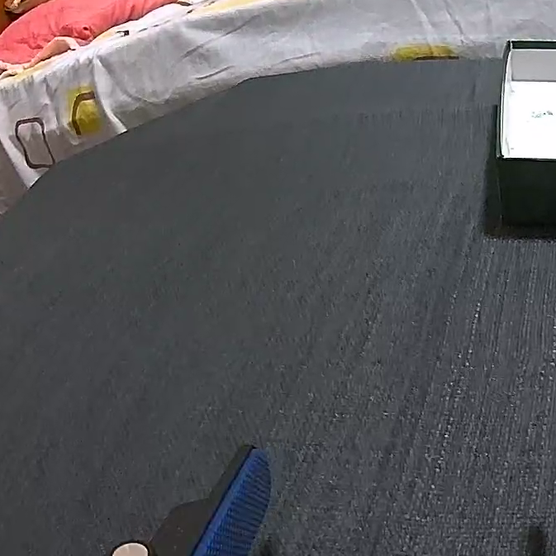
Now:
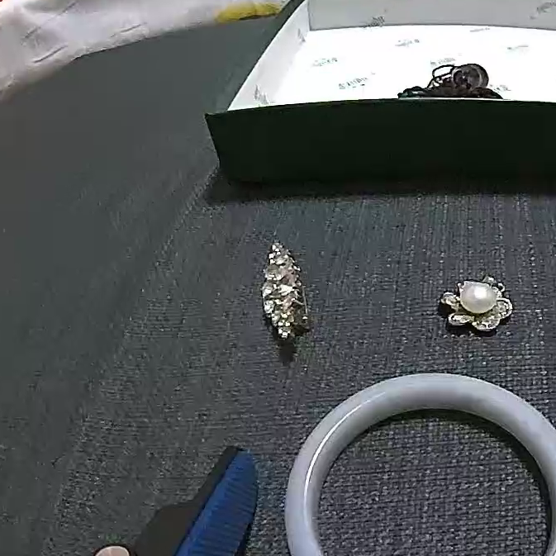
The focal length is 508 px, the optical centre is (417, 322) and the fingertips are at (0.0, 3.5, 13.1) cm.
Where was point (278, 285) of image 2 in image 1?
out of view
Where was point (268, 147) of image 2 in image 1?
[551, 195]
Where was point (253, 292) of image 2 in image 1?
out of view
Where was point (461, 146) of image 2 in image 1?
out of view
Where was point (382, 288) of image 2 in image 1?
out of view
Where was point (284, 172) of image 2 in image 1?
out of view
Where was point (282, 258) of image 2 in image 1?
out of view
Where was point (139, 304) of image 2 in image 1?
[450, 320]
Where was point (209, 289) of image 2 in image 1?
[514, 312]
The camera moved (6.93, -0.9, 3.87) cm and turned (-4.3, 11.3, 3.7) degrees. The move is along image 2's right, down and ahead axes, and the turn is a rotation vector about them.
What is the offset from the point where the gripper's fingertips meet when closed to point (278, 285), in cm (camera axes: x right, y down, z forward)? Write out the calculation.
Same point in image 1: out of view, so can't triangulate
Depth ~ 15.4 cm
Right of the camera = (x - centre x) * depth / focal length = (278 - 417) * 15.4 / 508 = -4.2 cm
Down from the camera = (y - centre y) * depth / focal length = (285 - 322) * 15.4 / 508 = -1.1 cm
From the fingertips = (right, down, depth) - fingertips = (-4.2, -1.1, 15.4) - (0.0, 3.5, 13.1) = (-4.2, -4.6, 2.3) cm
Would the fingertips close on that exact spot? no
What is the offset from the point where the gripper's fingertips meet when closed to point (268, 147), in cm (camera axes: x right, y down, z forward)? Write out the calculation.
Same point in image 1: (551, 195)
Lens distortion: too large to triangulate
Depth ~ 18.3 cm
Right of the camera ~ -5.8 cm
Down from the camera ~ -6.8 cm
From the fingertips = (right, down, depth) - fingertips = (-5.8, -6.8, 18.3) - (0.0, 3.5, 13.1) = (-5.8, -10.3, 5.2) cm
Would the fingertips close on that exact spot? no
